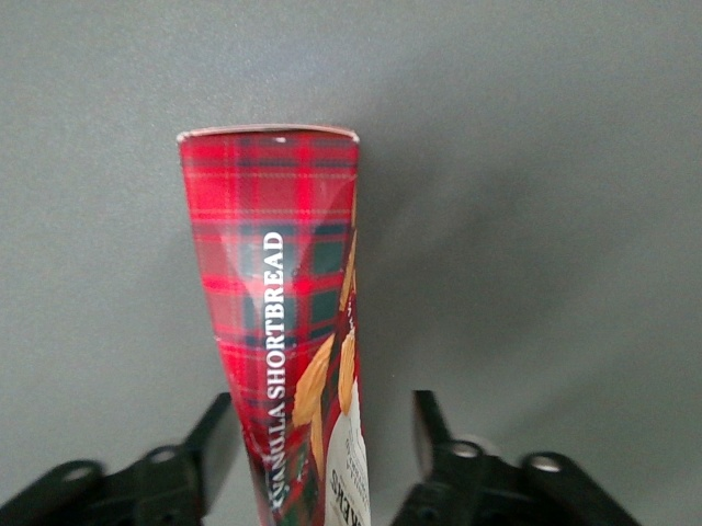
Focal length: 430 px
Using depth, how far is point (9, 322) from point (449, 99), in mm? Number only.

235

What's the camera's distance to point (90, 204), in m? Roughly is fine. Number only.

0.19

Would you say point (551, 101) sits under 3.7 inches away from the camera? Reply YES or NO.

NO.

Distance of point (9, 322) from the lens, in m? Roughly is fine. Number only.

0.21

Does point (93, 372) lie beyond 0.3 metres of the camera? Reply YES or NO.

NO.

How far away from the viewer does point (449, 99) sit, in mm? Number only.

192

